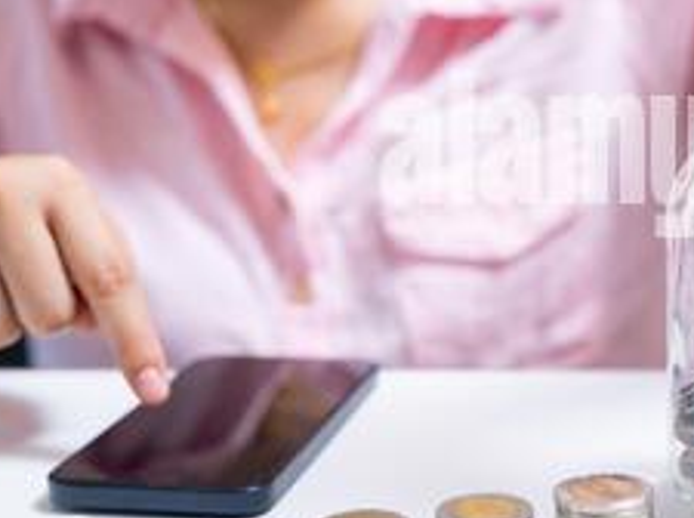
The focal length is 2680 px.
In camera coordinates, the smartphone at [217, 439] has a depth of eight hundred forty-three millimetres.
